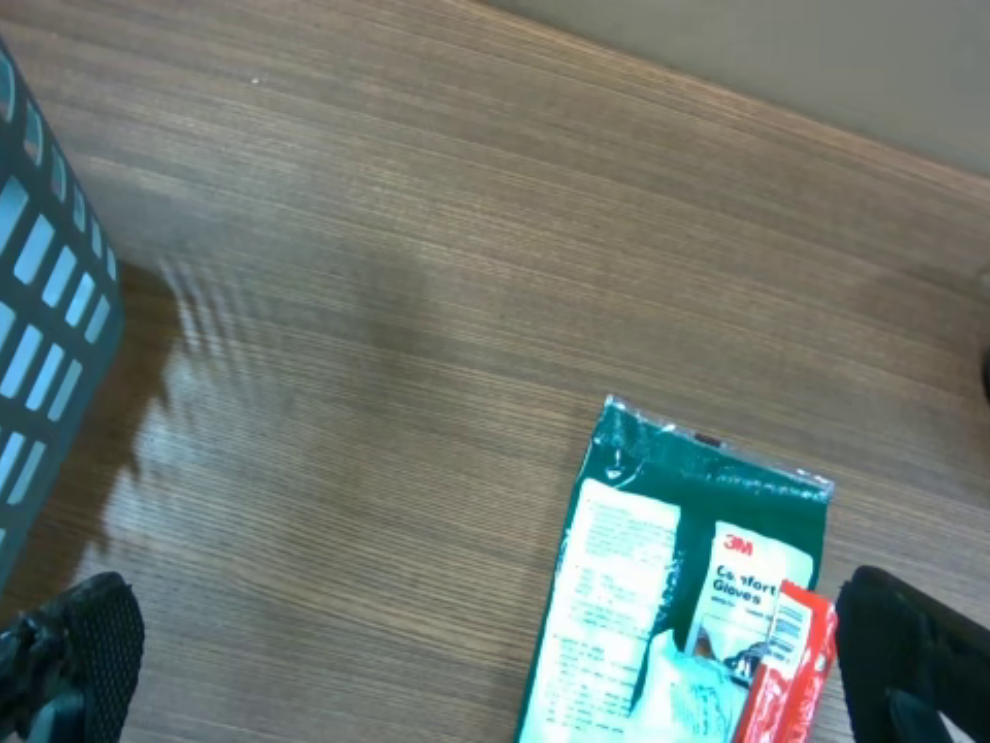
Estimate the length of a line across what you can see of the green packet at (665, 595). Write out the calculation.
Real size ≈ 11.2 cm
Edges: (557, 567), (770, 623)
Apparent size = √((770 − 557)² + (623 − 567)²) = 220 px
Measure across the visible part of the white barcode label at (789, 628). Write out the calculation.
Real size ≈ 3.3 cm
Edges: (780, 669), (796, 603)
Apparent size = √((796 − 780)² + (669 − 603)²) = 68 px
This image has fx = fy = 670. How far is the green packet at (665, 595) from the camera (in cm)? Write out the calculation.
Distance = focal length × real size / apparent size = 670 × 11.2 / 220 = 34.1 cm
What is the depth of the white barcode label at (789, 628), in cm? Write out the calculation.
Distance = focal length × real size / apparent size = 670 × 3.3 / 68 = 32.5 cm
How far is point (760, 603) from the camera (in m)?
0.335
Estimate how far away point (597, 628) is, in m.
0.321
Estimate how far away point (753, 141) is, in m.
0.435
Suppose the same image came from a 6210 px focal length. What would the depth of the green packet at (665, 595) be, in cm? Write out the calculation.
Distance = focal length × real size / apparent size = 6210 × 11.2 / 220 = 316.1 cm
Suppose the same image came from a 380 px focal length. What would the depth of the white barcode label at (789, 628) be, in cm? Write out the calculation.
Distance = focal length × real size / apparent size = 380 × 3.3 / 68 = 18.4 cm
